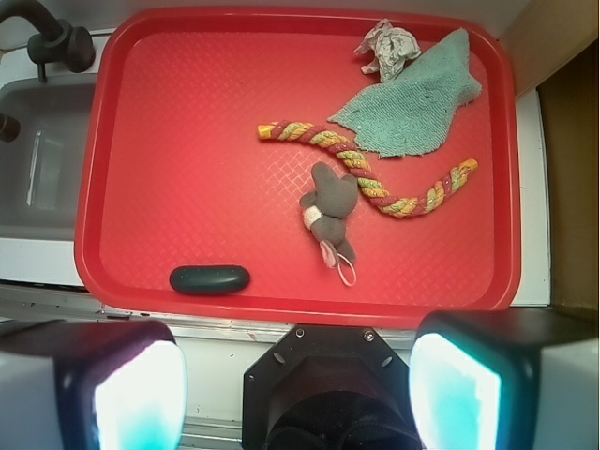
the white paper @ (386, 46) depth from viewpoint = 0.28 m
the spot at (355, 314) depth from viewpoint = 0.29 m
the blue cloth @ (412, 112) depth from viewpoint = 0.30 m
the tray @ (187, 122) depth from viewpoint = 0.33 m
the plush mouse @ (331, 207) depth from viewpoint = 0.28 m
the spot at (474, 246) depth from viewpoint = 0.30 m
